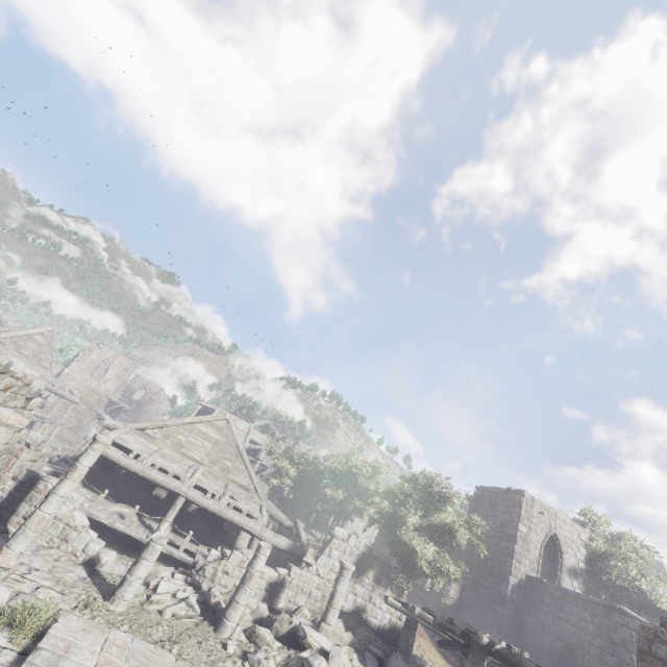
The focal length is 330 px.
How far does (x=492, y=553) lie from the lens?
2133 cm

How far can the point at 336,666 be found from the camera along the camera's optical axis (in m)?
10.3

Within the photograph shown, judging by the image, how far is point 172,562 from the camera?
1573 centimetres

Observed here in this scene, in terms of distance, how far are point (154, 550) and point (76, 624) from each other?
2.82 meters

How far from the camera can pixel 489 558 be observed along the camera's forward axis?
21344mm

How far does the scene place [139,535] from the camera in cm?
1462

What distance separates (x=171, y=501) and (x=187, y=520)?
1275 mm

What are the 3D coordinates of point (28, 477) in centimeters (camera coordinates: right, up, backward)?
(-1128, -534, -1234)

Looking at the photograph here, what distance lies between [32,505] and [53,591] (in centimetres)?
395

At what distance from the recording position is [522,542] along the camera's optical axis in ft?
67.6

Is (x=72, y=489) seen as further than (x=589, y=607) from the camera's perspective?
No

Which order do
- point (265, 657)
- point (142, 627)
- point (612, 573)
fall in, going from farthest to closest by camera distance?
1. point (612, 573)
2. point (265, 657)
3. point (142, 627)

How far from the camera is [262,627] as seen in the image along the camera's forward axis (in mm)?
11258

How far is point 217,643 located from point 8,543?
272 inches

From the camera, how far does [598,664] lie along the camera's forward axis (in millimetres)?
15164

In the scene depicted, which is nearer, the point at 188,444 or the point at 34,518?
the point at 34,518

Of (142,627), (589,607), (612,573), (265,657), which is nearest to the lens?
(142,627)

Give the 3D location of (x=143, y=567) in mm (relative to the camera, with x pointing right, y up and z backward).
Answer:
(-6144, -7558, -10773)

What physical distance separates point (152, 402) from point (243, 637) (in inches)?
2495

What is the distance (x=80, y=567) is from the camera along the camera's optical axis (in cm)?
1188

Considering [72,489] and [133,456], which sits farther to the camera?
[133,456]

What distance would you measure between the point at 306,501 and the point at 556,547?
19.5 m

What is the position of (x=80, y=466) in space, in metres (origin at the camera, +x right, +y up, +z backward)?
(-8.30, -4.36, -10.95)
